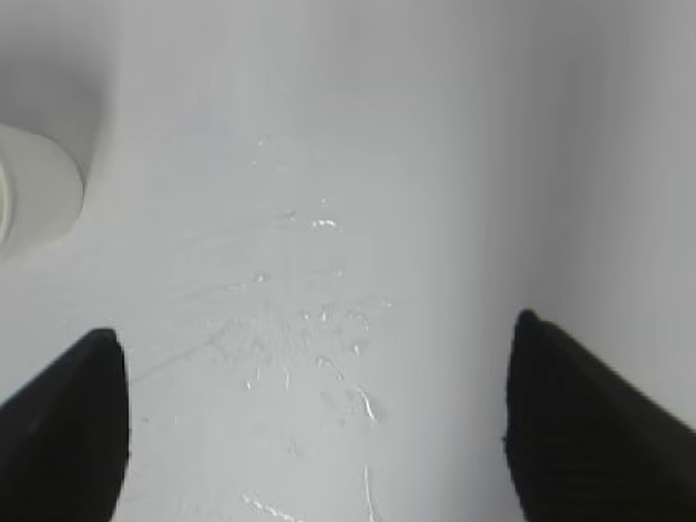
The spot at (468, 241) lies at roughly 35.2 centimeters from the camera.
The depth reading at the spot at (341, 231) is 35.5 centimeters.
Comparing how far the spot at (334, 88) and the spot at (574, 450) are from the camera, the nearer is the spot at (574, 450).
